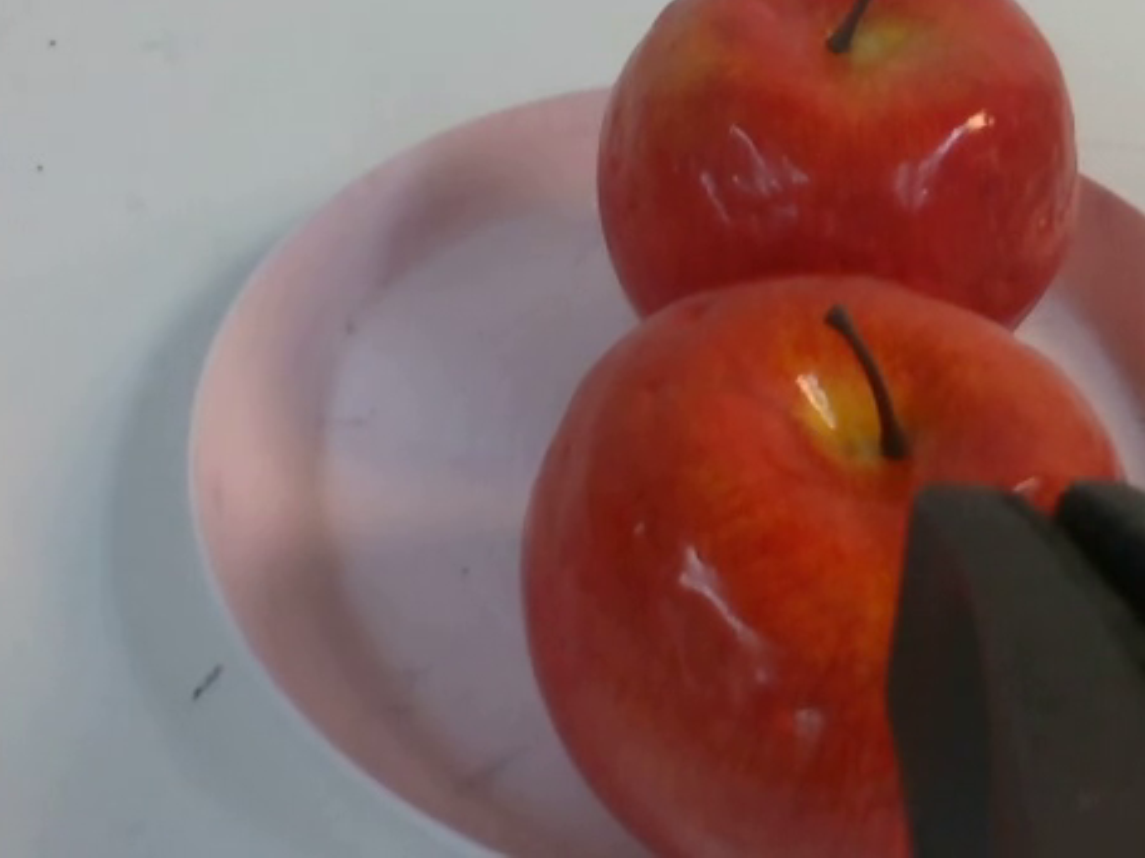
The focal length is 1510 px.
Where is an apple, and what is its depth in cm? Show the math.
Pixel: (839, 104)
Opposite edges: (606, 115), (1074, 128)
Size in the image = √((1074 - 606)² + (128 - 115)²) = 468 px
Actual size ≈ 7.4 cm
Depth = focal length · actual size / size in the image = 1510 · 7.4 / 468 = 23.9 cm
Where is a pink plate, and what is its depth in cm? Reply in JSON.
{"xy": [396, 366], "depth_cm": 29.8}
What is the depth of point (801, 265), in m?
0.229
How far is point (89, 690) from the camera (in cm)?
25.1
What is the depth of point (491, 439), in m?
0.282
